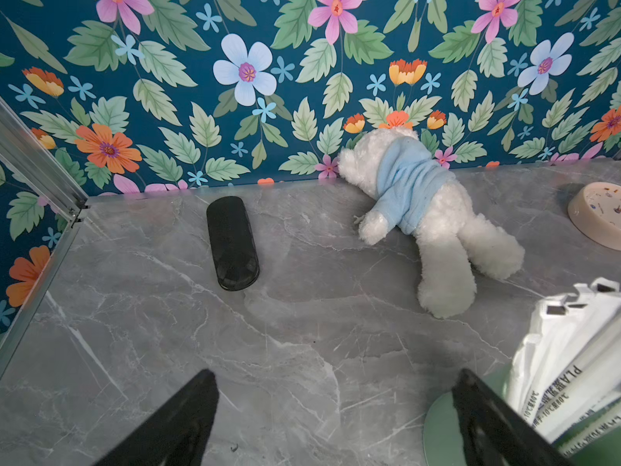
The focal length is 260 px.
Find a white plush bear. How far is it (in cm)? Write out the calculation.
Pixel: (457, 237)
Edges: (354, 146), (473, 278)
Size in pixels = √((473 - 354)² + (278 - 146)²) = 178 px
Physical size ≈ 25.6 cm
Distance from the camera = focal length × physical size / size in pixels = 260 × 25.6 / 178 = 37.4 cm
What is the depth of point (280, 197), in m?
0.490
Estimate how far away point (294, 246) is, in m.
0.426
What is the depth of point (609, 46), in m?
0.441
